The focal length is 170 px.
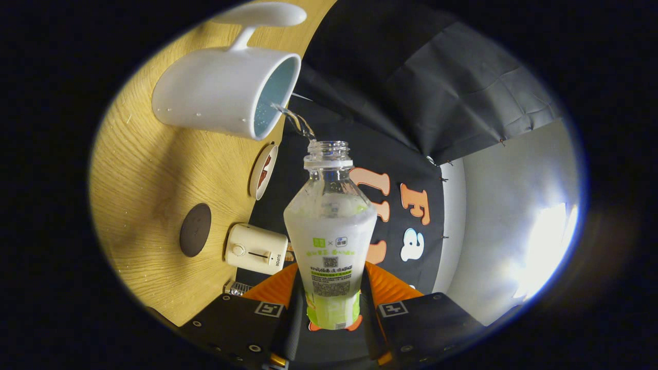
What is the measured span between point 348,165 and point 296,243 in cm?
5.9

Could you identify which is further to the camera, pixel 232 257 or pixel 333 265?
pixel 232 257

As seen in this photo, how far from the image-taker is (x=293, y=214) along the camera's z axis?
0.286 feet

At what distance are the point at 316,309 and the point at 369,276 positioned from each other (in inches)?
2.32

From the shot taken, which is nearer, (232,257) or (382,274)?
(382,274)

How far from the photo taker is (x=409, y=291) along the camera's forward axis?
0.263 ft

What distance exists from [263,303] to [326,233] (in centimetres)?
5.9

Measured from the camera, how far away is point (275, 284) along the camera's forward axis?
94mm

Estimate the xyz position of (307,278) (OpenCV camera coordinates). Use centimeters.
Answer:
(-1.7, 6.8, 10.0)

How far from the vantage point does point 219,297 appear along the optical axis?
0.059m

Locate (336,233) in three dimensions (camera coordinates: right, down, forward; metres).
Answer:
(0.002, 0.023, 0.080)

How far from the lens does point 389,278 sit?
101 mm

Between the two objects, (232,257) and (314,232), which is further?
(232,257)

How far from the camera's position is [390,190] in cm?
91.4

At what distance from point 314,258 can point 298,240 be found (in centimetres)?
1.5

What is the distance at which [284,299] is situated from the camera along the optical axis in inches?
3.05

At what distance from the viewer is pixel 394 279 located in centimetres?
9.8
